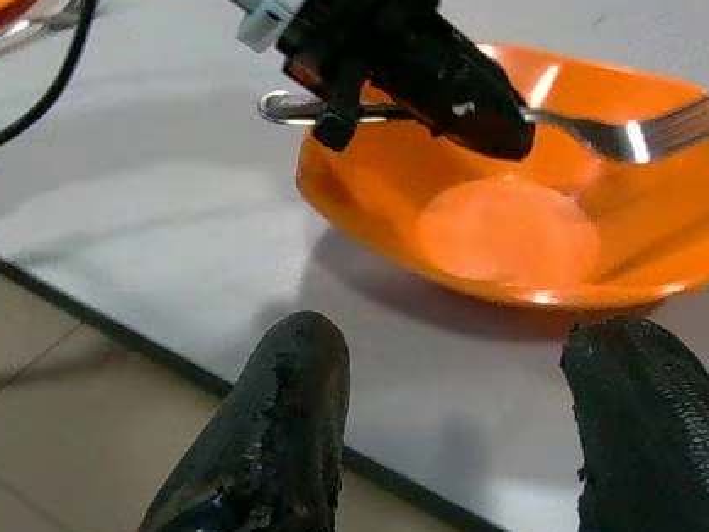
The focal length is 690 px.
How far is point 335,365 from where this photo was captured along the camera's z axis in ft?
0.295

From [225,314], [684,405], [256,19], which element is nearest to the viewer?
[684,405]

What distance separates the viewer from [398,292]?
29.8 cm

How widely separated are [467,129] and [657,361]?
190 millimetres

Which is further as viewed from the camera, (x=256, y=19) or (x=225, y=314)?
(x=225, y=314)

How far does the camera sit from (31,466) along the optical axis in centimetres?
95.6

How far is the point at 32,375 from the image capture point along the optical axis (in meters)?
1.077

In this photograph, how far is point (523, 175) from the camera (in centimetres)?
34.6

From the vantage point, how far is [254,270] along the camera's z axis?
31.4 centimetres

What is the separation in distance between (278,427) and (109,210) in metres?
0.308

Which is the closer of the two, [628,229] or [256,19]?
[256,19]

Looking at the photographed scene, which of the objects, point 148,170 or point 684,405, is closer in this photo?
point 684,405

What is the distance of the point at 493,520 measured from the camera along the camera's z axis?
8.72 inches

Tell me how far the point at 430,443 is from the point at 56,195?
0.235 m

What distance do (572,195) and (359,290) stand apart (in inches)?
4.75

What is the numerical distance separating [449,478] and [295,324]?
16.2 centimetres

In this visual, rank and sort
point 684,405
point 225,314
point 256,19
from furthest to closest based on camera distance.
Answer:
point 225,314 > point 256,19 > point 684,405

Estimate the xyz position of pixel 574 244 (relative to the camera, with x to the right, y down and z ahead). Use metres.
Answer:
(0.101, -0.010, 0.310)

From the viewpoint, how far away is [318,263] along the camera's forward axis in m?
0.314

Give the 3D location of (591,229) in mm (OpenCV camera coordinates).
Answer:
(112, -17, 317)

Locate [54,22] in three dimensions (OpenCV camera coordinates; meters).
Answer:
(-0.210, -0.171, 0.506)

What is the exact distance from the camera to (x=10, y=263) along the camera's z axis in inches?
12.89

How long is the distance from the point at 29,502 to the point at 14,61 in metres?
0.659
